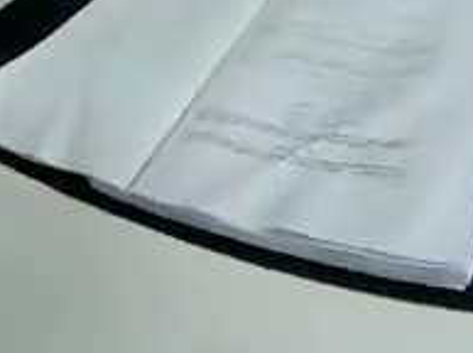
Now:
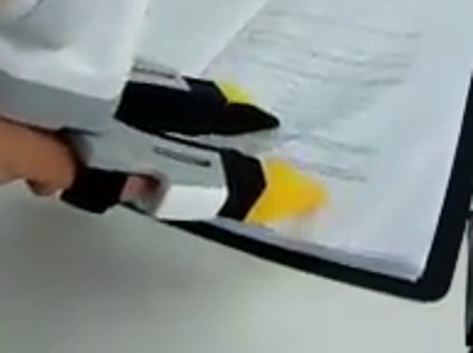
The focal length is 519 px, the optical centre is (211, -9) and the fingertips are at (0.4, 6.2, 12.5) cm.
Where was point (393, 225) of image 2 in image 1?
[434, 222]
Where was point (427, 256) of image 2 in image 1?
out of view
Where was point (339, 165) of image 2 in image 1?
[373, 162]
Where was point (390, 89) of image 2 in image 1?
[419, 77]
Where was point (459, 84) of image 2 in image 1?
out of view
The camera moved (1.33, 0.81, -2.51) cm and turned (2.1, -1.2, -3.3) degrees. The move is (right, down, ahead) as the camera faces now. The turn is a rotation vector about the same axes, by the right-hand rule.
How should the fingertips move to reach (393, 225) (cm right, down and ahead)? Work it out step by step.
In image 1: (434, 222)
Lens distortion: too large to triangulate
Estimated depth ≈ 22.3 cm
Right of the camera ≈ 8.8 cm
Down from the camera ≈ 11.4 cm
Offset = (right, down, depth) − fingertips = (8.8, 11.4, 22.3) − (0.4, 6.2, 12.5) = (8.4, 5.2, 9.8) cm
Is that point where the fingertips would close? no
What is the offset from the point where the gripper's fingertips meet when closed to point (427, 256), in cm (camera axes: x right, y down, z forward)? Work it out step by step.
In image 1: out of view, so can't triangulate
Estimated depth ≈ 20.5 cm
Right of the camera ≈ 10.1 cm
Down from the camera ≈ 12.4 cm
Offset = (right, down, depth) − fingertips = (10.1, 12.4, 20.5) − (0.4, 6.2, 12.5) = (9.7, 6.2, 8.0) cm
Is that point where the fingertips would close? no
